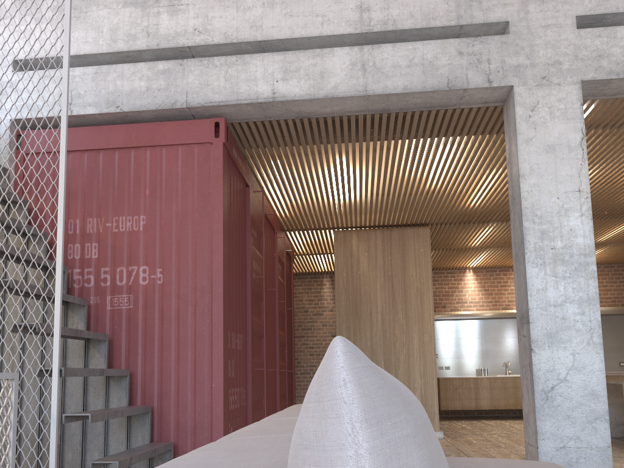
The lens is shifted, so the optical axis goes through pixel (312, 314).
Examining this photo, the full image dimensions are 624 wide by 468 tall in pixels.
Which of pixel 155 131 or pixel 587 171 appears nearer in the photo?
pixel 587 171

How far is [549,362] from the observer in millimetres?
4058

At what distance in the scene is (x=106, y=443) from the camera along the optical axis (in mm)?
4299

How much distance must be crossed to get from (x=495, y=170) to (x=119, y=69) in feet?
13.6

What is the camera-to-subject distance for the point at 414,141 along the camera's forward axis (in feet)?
19.3

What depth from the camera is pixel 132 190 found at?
466cm

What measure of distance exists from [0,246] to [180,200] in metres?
1.52

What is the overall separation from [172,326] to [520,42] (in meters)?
3.70

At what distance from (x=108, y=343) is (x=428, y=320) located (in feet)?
16.2

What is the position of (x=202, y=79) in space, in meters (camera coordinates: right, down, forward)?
(-0.94, -2.02, 4.59)

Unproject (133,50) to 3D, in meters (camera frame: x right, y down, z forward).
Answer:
(-1.57, -2.31, 4.68)

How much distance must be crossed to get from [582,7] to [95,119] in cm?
422

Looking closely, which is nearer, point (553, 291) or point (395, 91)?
point (553, 291)

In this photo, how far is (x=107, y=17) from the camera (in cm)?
474

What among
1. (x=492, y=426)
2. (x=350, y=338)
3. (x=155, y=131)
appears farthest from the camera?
(x=492, y=426)

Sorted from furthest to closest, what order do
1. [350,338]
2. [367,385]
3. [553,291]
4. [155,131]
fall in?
[350,338], [155,131], [553,291], [367,385]

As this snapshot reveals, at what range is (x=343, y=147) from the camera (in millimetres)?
6000

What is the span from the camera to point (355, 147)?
545 centimetres

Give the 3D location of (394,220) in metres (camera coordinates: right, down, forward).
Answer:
(1.25, -1.42, 8.06)

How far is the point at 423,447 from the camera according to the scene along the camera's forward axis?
1.73 feet

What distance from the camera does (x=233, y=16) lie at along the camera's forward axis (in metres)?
4.62

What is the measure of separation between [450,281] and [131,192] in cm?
875

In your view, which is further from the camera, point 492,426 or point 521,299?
point 492,426
